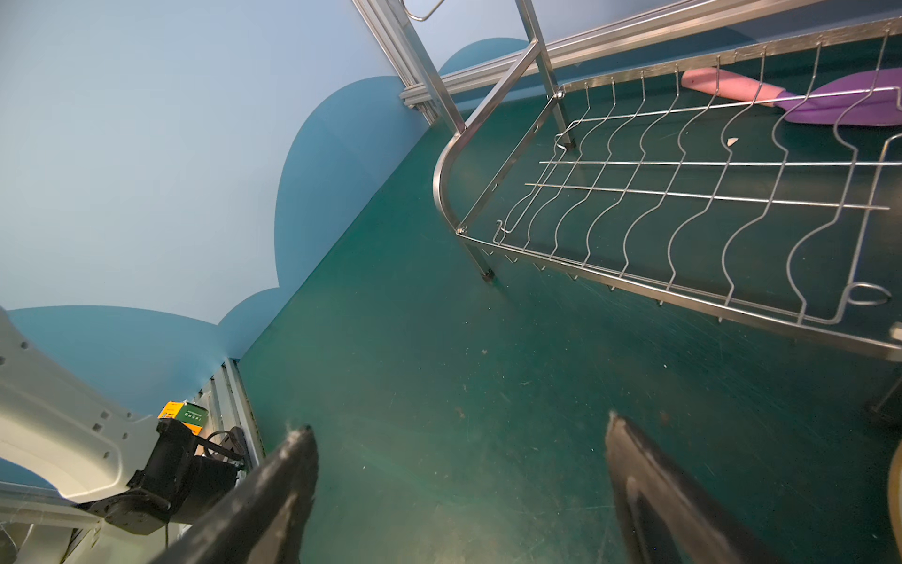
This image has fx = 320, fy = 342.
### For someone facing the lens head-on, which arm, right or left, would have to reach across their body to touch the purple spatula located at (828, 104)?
Right

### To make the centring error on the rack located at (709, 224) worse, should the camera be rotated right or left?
Left

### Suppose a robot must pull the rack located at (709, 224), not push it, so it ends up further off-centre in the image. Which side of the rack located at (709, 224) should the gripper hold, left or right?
Right

